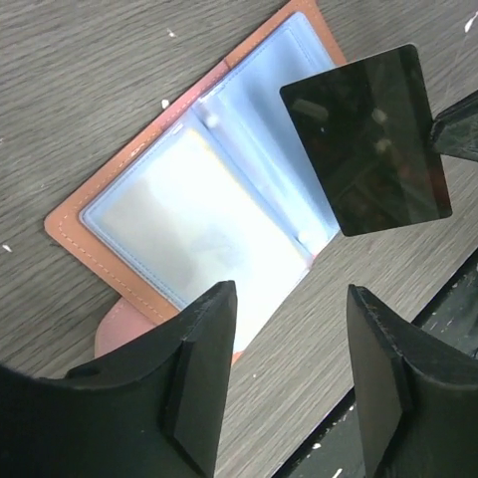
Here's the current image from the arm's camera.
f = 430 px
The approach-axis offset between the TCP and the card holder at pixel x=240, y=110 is 0.085 m.
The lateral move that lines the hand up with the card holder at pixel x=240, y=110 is 0.022 m left.
